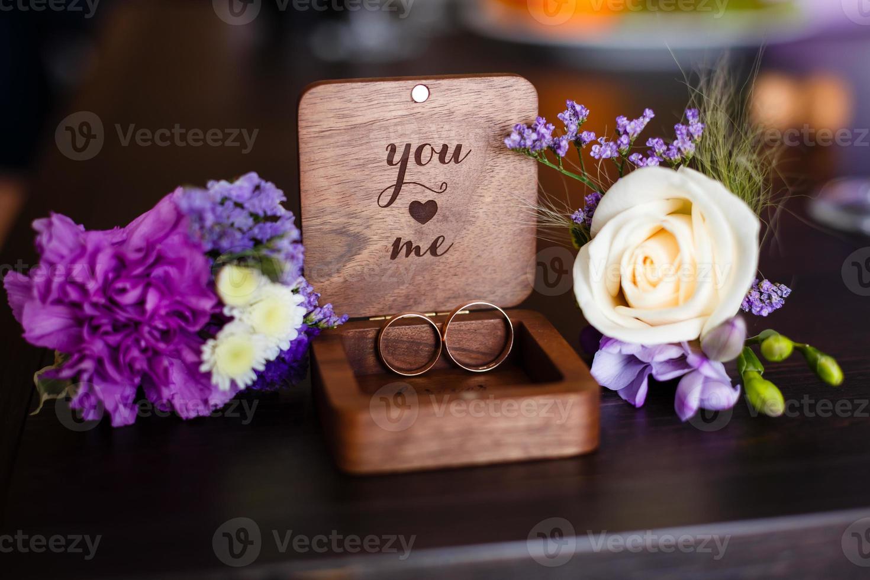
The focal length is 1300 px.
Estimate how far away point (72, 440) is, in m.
0.33
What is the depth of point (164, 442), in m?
0.33
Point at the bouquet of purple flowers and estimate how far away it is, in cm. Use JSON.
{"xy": [173, 303], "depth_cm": 31.9}
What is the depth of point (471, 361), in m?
0.36
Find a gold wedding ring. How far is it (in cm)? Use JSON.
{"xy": [498, 358], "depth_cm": 36.0}
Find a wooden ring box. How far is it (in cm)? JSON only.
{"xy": [431, 259], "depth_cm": 36.2}
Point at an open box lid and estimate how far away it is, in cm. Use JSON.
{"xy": [416, 193], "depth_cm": 35.7}
